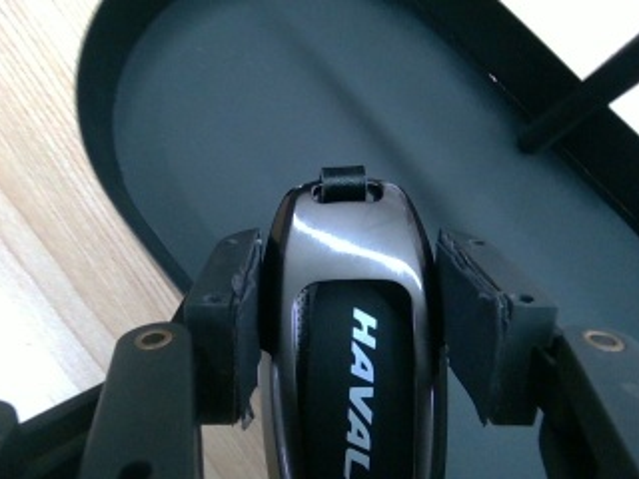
What depth would a depth sensor at the camera report for the dark oval tray located at (220,110)? A rough figure will do.
18cm
Does the glossy black car key fob located at (344,330) lie beyond 3.6cm of the camera? (yes/no)
yes
From where the camera stands, is point (324,416) or point (40,226) closer?
point (324,416)
Please compute the straight-line distance between point (324,416) and the dark oval tray located at (220,110). A rough figure will do.
14cm
